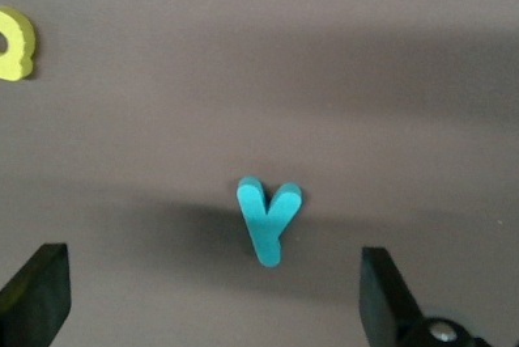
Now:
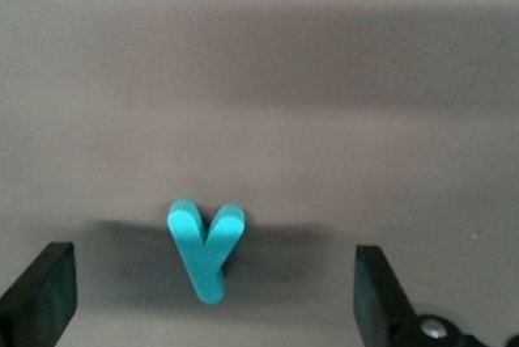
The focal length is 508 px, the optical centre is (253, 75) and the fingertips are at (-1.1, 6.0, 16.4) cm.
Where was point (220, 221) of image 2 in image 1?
[280, 196]
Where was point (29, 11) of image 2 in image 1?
[133, 14]
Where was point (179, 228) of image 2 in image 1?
[246, 200]
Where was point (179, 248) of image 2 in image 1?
[245, 216]
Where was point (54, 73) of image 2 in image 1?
[149, 67]
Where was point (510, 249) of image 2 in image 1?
out of view
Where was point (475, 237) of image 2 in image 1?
[501, 223]
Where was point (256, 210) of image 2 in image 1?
[312, 189]
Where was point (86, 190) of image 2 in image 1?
[169, 165]
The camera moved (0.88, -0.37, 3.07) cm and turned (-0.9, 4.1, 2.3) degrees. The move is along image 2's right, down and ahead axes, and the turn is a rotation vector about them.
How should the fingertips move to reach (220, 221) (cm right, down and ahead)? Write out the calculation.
Same point in image 1: (280, 196)
Lens distortion: small
With the camera's turn undone = (280, 196) rotated by (0.9, -4.1, -2.3) degrees = (248, 187)
Disparity in y = 187 - 221 = -34 px
Pixels from centre = 187 - 75 = 112 px
Depth = (focal length · move down - pixels from centre · move ahead) / disparity = (508 · (-0.37) - 112 · 3.07) / (-34) = (-187.96 - 343.84) / (-34) = -531.8 / (-34) = 15.6 cm
Right of the camera = (x - centre x) · depth / focal length = (220 - 253) · 15.6 / 508 = -1.0 cm
Down from the camera = (y - centre y) · depth / focal length = (221 - 75) · 15.6 / 508 = 4.5 cm
Offset = (right, down, depth) - fingertips = (-1.0, 4.5, 15.6) - (-1.1, 6.0, 16.4) = (0.1, -1.5, -0.8) cm
Between the fingers? maybe
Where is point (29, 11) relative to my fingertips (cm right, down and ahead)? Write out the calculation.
Same point in image 1: (133, 14)
Lens distortion: small
With the camera's turn undone = (133, 14) rotated by (0.9, -4.1, -2.3) degrees = (91, 10)
Disparity in x = 91 - 29 = 62 px
Pixels from centre = 91 - 253 = -162 px
Depth = (focal length · move right - pixels from centre · move ahead) / disparity = (508 · 0.88 - (-162) · 3.07) / 62 = (447.04 - (-497.34)) / 62 = 944.38 / 62 = 15.2 cm
Right of the camera = (x - centre x) · depth / focal length = (29 - 253) · 15.2 / 508 = -6.7 cm
Down from the camera = (y - centre y) · depth / focal length = (11 - 75) · 15.2 / 508 = -1.9 cm
Offset = (right, down, depth) - fingertips = (-6.7, -1.9, 15.2) - (-1.1, 6.0, 16.4) = (-5.6, -7.9, -1.2) cm
Between the fingers? no
